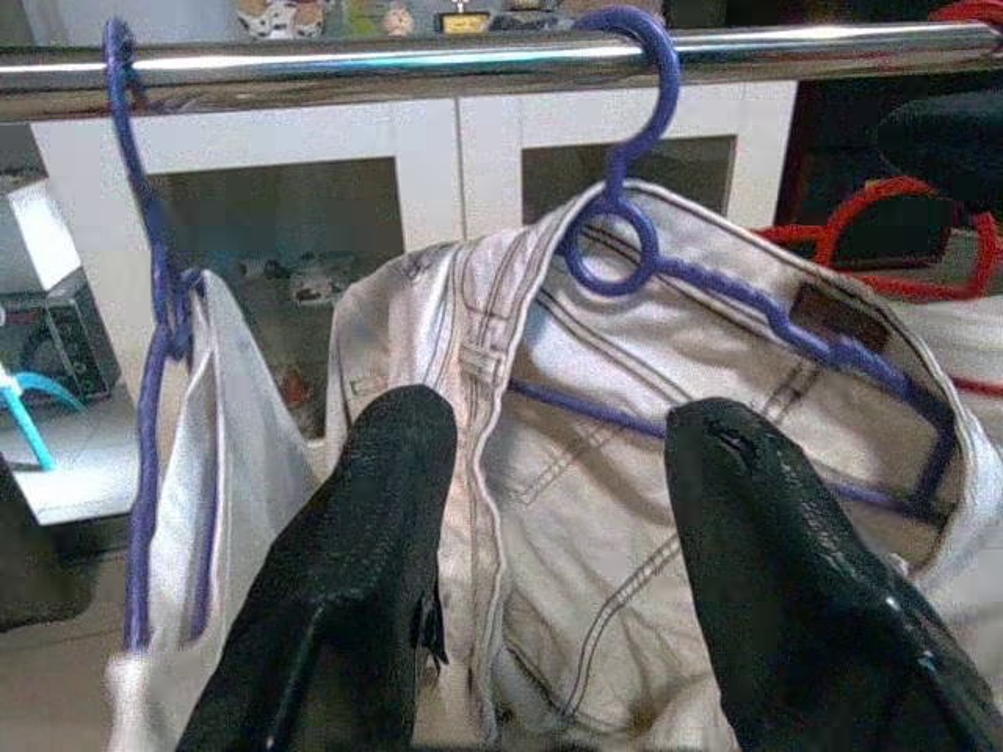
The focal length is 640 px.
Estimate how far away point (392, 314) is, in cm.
31.0
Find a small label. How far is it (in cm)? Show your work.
Location: (823, 314)
Edge pixels: (795, 300), (883, 346)
Size in pixels = √((883 - 795)² + (346 - 300)²) = 99 px
Real size ≈ 3.7 cm
Distance = focal length · real size / size in pixels = 640 · 3.7 / 99 = 23.9 cm
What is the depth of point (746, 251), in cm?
25.4
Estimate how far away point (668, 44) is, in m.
0.230
